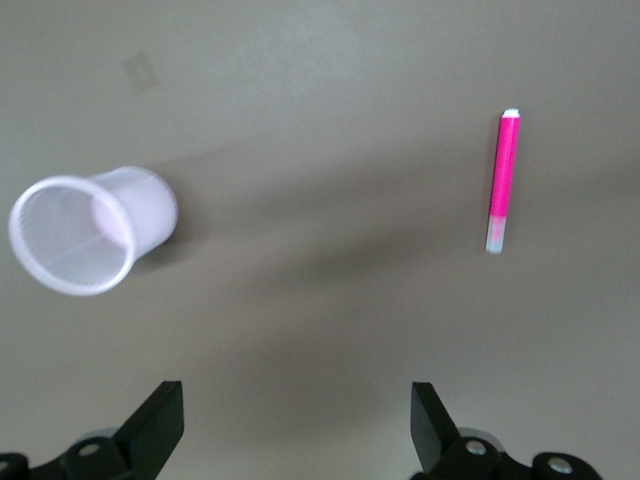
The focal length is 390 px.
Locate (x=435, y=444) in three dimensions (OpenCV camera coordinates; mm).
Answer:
(34, 60, 116)

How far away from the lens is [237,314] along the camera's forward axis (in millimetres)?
409

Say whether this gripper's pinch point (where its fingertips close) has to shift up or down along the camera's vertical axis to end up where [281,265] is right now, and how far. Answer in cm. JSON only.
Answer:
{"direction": "up", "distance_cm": 4.1}

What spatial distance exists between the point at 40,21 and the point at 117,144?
4.37 inches

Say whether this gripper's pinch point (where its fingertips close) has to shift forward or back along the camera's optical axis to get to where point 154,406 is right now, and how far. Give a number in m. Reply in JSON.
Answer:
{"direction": "back", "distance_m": 0.036}

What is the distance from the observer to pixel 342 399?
44.2cm

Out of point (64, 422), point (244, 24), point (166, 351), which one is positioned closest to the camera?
point (244, 24)

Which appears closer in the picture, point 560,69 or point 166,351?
point 560,69

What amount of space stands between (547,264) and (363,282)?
0.188 meters

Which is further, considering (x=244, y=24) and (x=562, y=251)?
(x=562, y=251)

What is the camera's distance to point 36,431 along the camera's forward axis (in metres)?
0.459

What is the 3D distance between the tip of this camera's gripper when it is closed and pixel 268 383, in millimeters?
292

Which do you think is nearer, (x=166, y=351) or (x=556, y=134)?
(x=556, y=134)

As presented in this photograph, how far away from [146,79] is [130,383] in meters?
0.325

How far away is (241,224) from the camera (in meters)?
0.379

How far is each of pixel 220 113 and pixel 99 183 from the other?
0.395 ft

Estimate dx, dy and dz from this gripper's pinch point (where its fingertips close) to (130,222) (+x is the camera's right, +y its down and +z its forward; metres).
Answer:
(-0.131, -0.078, 0.119)

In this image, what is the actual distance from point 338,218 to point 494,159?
155 mm

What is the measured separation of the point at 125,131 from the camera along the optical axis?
0.352m

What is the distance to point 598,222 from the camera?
0.377 m

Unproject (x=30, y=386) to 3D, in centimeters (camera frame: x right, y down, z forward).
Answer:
(-33.5, 16.3, 43.9)

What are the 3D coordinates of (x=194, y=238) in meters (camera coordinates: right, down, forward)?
(-0.127, -0.006, 0.383)

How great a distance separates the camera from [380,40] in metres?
0.328

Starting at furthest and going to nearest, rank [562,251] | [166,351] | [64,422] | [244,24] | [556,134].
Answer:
[64,422] → [166,351] → [562,251] → [556,134] → [244,24]

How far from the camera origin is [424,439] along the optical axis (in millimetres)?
130

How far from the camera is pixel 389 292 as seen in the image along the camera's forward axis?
1.315ft

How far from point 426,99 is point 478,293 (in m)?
0.201
